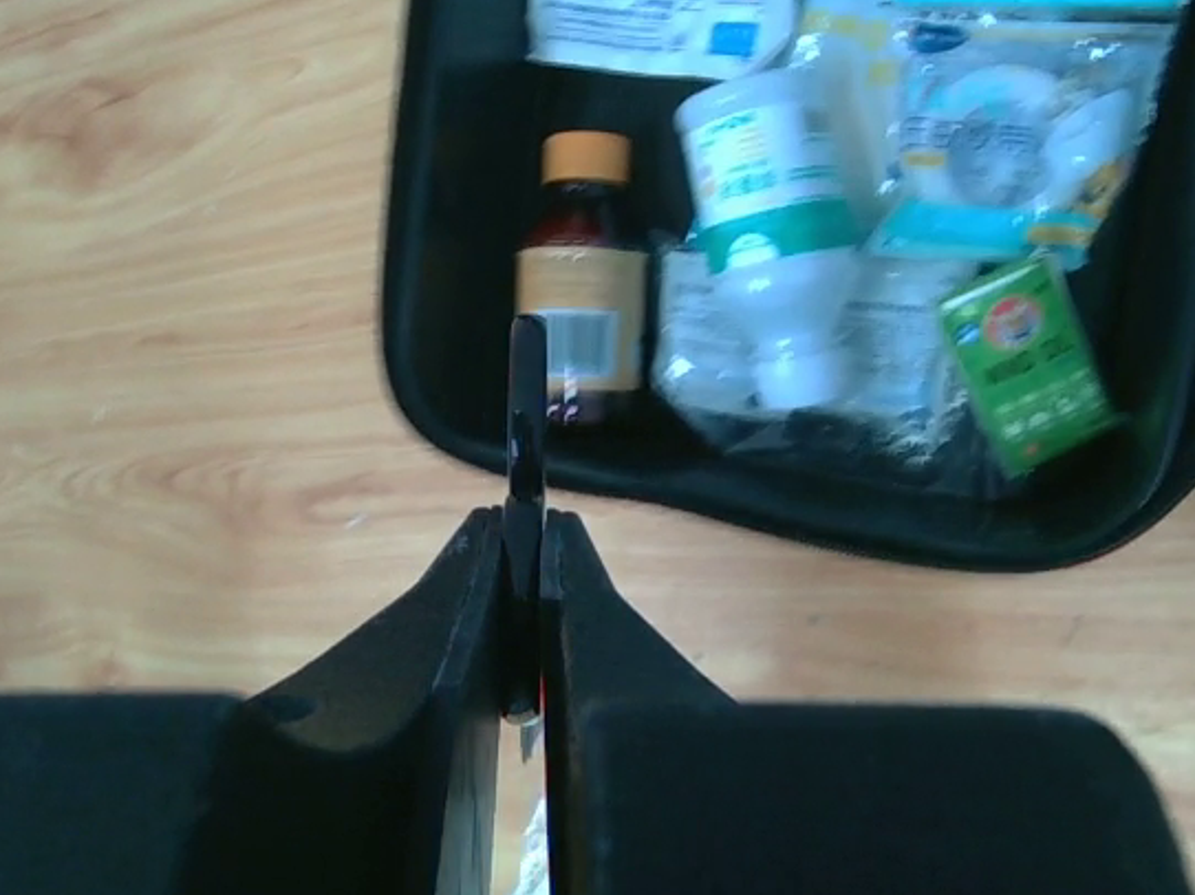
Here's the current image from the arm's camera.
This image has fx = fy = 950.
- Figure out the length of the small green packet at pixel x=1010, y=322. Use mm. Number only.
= 57
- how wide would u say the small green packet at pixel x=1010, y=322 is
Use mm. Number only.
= 35
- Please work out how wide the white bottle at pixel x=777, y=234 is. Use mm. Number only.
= 44
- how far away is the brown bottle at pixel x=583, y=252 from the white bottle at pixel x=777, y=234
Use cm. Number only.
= 6.7
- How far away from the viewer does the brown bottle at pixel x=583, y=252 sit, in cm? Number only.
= 31.1
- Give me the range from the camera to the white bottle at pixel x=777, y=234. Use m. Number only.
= 0.274
